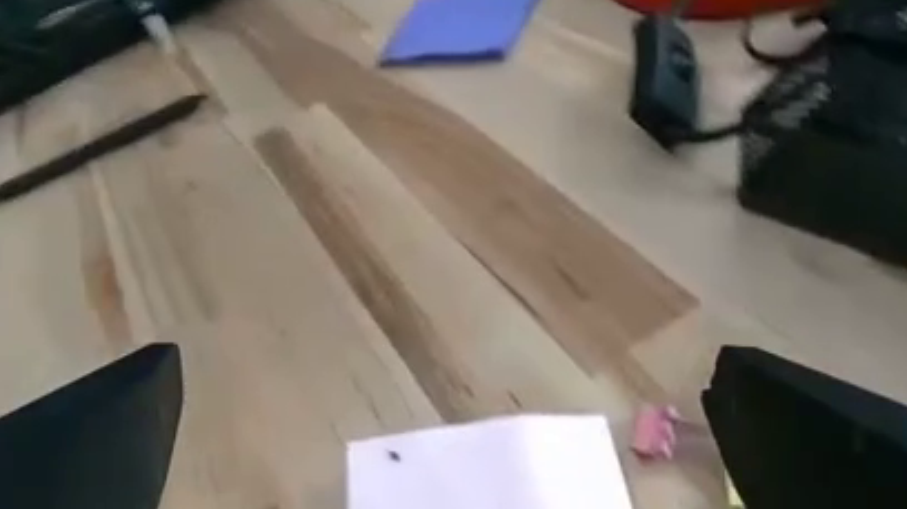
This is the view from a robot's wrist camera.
In the pointing direction, the distance still to close between the jaws and the dark pen is 0.331 m.
The left-right offset of the dark pen with respect to the end effector is 0.157 m to the left.
